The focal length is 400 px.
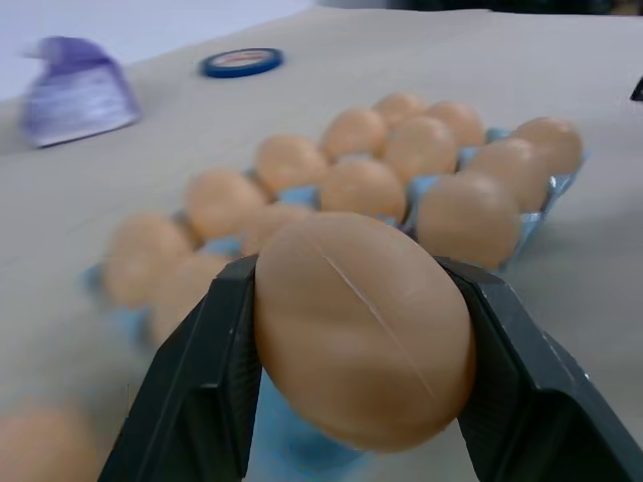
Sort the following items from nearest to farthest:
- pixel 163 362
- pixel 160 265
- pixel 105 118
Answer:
pixel 163 362 < pixel 160 265 < pixel 105 118

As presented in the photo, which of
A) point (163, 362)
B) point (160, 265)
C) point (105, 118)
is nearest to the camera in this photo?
point (163, 362)

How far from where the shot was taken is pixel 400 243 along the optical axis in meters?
0.078

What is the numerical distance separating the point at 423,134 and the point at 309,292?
0.528 feet

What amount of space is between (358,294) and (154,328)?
106mm

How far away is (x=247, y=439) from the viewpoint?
0.072 m

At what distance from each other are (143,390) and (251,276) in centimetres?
3.0

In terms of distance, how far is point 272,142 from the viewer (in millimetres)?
219

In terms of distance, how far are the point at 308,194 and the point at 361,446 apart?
138mm

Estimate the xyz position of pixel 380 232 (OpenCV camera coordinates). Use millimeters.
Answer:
(12, -2, 79)

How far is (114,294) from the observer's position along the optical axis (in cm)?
16.2

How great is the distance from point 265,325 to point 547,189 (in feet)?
0.561

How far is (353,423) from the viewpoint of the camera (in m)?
0.068

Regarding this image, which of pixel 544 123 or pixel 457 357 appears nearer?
pixel 457 357

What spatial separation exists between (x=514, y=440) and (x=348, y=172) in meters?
0.139

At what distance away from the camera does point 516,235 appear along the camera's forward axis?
157 mm

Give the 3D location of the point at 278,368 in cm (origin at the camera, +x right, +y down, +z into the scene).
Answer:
(-0.8, 2.4, 7.4)

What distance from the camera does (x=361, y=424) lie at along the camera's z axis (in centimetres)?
6.8

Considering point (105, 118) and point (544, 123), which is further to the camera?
point (105, 118)

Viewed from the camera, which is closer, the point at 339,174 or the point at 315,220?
the point at 315,220

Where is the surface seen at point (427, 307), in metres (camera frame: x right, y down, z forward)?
(0.019, 0.011, 0.069)

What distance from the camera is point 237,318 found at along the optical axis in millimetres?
68

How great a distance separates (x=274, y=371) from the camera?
75 millimetres
